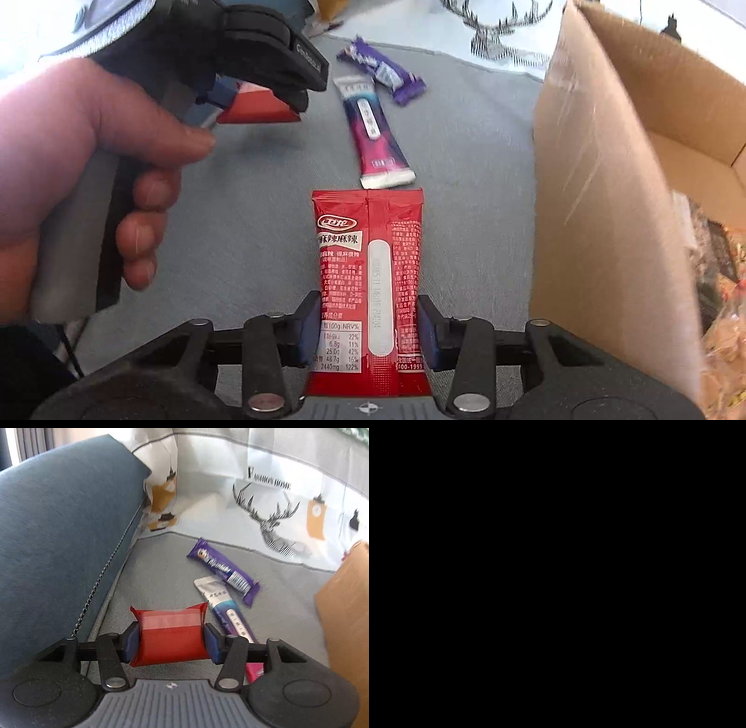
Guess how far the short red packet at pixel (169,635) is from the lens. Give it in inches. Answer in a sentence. Looking through the camera, the short red packet at pixel (169,635) is about 5.4 inches away.
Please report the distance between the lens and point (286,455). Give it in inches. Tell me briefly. The photo places point (286,455) at a depth of 13.7 inches.
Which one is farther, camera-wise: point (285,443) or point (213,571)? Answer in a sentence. Of point (285,443) and point (213,571), the one with the larger depth is point (285,443).
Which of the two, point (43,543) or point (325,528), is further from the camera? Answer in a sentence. Looking at point (43,543) and point (325,528), the one further back is point (325,528).
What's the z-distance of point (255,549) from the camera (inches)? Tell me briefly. From the lens, point (255,549) is about 13.1 inches away.
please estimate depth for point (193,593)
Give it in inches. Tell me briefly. The distance from the camera to point (193,593) is 9.8 inches.
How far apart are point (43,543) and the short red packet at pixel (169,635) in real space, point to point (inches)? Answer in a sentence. The vector from point (43,543) to the short red packet at pixel (169,635) has a length of 4.6 inches.
